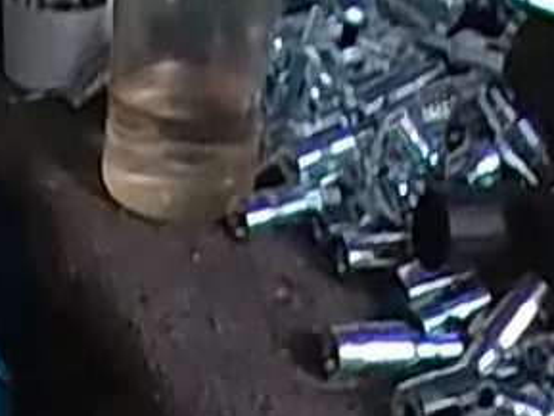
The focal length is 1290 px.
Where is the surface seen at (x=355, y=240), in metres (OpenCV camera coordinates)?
(0.033, 0.014, 0.553)

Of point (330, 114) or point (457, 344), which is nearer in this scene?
point (457, 344)

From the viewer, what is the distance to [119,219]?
0.563 metres

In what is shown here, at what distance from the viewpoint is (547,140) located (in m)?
0.544

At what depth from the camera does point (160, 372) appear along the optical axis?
482mm

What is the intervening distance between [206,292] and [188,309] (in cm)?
1.6

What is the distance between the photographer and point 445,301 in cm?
50.9

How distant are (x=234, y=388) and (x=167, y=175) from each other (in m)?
0.154

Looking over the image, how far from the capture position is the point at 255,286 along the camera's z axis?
1.768 feet

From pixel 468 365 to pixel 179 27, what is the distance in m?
0.203

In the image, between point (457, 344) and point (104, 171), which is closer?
point (457, 344)

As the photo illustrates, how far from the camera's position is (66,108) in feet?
2.157

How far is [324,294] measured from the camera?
1.761 feet

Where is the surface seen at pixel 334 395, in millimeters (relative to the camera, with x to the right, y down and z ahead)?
(21, 70, 480)

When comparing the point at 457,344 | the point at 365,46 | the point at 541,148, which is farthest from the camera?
the point at 365,46

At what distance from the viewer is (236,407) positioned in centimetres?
46.6

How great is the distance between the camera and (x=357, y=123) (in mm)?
598

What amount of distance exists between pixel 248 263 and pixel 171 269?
0.110 ft

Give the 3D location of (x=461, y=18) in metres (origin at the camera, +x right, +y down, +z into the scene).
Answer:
(0.095, -0.098, 0.680)

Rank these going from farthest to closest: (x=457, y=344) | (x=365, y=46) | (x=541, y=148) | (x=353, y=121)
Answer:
(x=365, y=46), (x=353, y=121), (x=541, y=148), (x=457, y=344)

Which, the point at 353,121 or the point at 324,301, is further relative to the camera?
the point at 353,121

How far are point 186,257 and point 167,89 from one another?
7.9cm

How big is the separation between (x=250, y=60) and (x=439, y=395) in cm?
16.9
